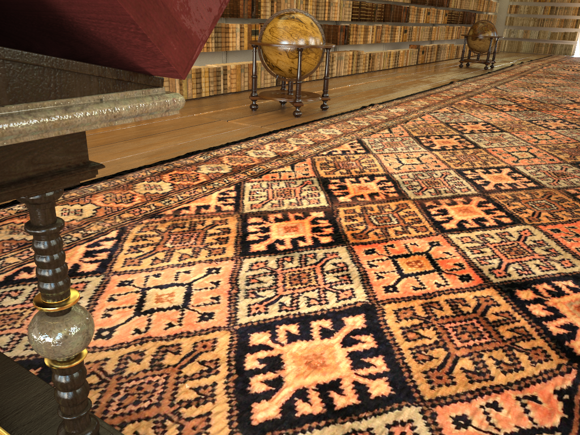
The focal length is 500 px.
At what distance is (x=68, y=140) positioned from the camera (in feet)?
3.59

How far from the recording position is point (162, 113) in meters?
1.11

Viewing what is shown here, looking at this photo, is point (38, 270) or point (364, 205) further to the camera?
point (364, 205)

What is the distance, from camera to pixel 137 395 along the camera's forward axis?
1883 mm

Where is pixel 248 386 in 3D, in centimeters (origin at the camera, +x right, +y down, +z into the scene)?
(-16, 62, 195)

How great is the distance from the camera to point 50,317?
1.24 m

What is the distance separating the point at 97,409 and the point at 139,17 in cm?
144

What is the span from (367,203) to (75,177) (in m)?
3.01

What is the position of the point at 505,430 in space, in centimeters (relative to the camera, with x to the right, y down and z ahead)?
(77, 72, 179)

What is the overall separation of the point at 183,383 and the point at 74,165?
3.68 ft

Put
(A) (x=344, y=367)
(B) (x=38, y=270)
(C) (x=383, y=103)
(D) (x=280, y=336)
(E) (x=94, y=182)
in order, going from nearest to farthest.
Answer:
1. (B) (x=38, y=270)
2. (A) (x=344, y=367)
3. (D) (x=280, y=336)
4. (E) (x=94, y=182)
5. (C) (x=383, y=103)

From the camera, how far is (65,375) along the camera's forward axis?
1.31 metres

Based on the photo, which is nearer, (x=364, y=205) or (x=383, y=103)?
(x=364, y=205)

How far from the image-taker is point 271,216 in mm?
3597

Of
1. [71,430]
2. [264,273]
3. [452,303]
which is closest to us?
[71,430]

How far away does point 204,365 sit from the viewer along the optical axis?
2.05 metres

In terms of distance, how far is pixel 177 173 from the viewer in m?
4.44

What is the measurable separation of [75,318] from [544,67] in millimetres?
18910

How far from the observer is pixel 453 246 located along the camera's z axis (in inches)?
127

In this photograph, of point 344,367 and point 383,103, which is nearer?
point 344,367

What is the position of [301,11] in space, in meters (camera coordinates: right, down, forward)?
(0.16, -3.11, 7.22)

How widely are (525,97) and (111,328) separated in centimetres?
996

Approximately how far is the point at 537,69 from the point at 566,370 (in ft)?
55.2
